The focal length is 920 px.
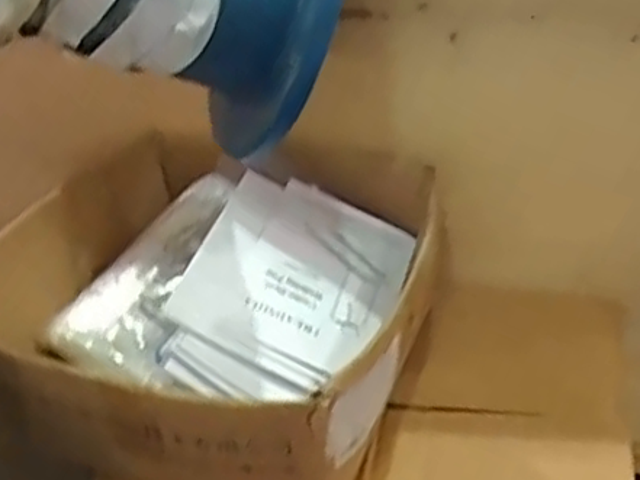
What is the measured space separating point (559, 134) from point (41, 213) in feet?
1.84

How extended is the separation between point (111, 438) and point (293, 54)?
337 millimetres

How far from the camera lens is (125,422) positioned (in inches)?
27.19

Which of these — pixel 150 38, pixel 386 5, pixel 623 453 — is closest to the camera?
pixel 150 38

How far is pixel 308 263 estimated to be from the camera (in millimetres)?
840

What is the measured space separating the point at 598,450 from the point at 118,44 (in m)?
0.51

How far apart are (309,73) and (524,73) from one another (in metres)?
0.31

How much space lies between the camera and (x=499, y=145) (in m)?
1.08

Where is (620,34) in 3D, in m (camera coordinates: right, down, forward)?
(0.261, -0.179, 0.823)

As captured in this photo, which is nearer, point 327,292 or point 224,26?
point 224,26

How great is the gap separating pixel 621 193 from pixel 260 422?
63.6 cm

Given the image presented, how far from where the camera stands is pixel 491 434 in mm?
818

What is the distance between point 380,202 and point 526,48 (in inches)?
7.92

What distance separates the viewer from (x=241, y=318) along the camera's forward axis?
77.6 cm

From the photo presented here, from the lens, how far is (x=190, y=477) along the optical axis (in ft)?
2.39

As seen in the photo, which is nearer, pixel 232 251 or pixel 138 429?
pixel 138 429

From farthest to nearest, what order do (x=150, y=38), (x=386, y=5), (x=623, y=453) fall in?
(x=386, y=5) > (x=623, y=453) > (x=150, y=38)

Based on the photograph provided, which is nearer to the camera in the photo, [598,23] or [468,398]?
[598,23]

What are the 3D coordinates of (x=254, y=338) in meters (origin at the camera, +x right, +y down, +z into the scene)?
(-0.054, 0.082, 0.764)

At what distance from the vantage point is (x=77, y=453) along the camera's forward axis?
792mm

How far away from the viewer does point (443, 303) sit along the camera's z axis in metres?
0.93

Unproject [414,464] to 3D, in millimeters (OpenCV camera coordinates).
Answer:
(82, 196, 804)

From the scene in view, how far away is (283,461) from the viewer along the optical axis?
2.262 ft
